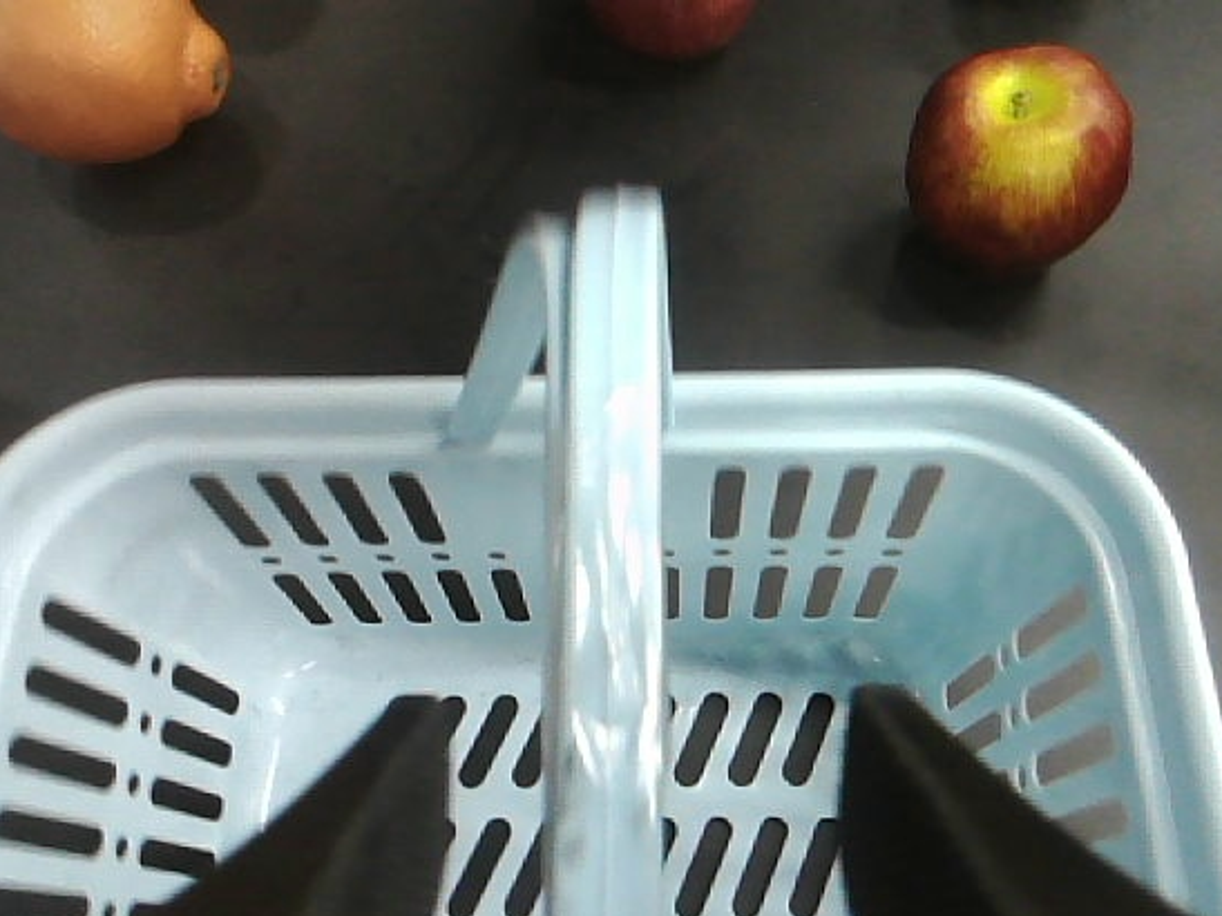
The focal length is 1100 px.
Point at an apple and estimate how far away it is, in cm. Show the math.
Pixel: (1019, 146)
Edges: (1018, 48), (1018, 273)
Size in pixels = 273 - 48 = 225 px
Real size ≈ 7.7 cm
Distance = focal length · real size / size in pixels = 1100 · 7.7 / 225 = 37.6 cm
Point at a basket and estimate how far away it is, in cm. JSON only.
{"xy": [211, 568], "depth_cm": 30.6}
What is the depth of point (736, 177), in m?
0.475
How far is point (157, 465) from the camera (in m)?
0.265
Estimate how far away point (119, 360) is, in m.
0.452
